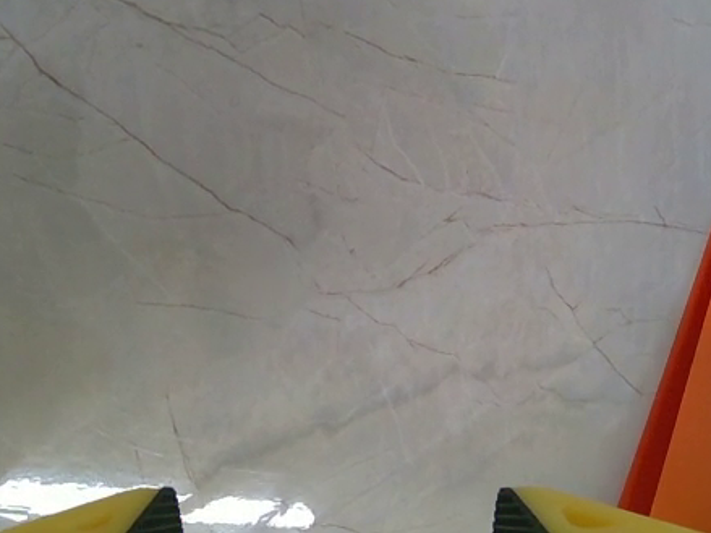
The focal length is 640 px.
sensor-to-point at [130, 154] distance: 108 millimetres
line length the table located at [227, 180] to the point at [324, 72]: 28 millimetres
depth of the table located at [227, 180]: 117 millimetres
